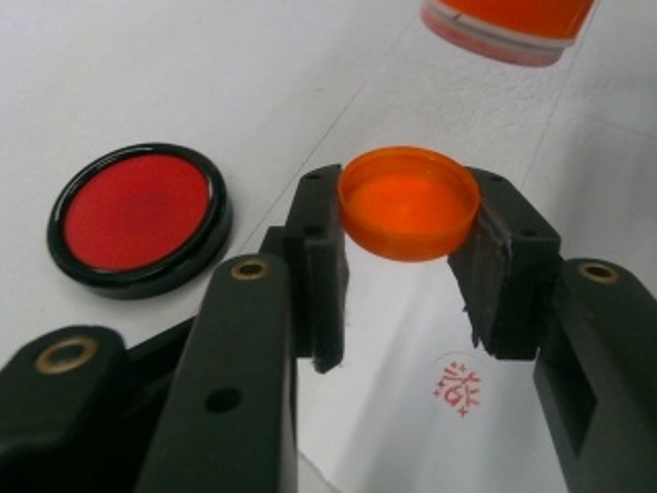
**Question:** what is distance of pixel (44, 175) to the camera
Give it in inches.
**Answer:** ~8.4 in

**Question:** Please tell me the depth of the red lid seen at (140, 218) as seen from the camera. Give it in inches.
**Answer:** ~7.1 in

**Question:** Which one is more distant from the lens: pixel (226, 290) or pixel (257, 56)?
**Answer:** Pixel (257, 56)

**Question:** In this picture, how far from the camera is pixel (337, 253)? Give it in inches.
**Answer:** ~3.3 in

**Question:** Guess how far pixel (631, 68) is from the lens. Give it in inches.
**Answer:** ~8.7 in

